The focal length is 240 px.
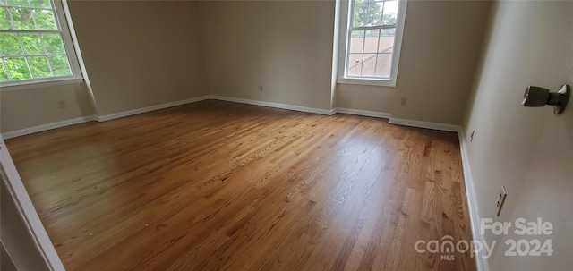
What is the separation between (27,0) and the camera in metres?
3.10

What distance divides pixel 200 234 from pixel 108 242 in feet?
1.71

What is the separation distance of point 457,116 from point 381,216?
2.31 metres

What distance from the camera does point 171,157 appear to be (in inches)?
98.3

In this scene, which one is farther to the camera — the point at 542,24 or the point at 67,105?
the point at 67,105

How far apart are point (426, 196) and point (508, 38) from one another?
47.7 inches

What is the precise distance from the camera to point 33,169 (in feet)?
7.47

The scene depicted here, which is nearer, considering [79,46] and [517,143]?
[517,143]

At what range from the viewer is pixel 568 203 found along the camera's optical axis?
0.63m

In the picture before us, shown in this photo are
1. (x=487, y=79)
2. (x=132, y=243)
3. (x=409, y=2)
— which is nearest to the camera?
(x=132, y=243)

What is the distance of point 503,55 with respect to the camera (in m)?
1.66

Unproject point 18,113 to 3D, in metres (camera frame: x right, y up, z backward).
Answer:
(-3.54, 0.30, -3.18)

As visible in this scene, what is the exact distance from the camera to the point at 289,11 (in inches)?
154

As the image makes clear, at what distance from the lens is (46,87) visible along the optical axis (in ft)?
11.0

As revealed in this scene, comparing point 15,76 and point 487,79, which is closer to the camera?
point 487,79

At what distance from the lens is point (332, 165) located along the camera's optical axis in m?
2.29

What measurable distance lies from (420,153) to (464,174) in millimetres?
488

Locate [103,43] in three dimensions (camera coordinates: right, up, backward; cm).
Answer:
(-277, 140, -365)

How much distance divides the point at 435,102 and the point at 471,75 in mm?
476

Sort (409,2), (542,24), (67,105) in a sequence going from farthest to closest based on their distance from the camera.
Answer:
(67,105), (409,2), (542,24)

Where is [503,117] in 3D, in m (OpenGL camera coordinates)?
(1.23, 0.10, -1.37)

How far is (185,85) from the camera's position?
4.99m

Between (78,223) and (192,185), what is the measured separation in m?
0.73
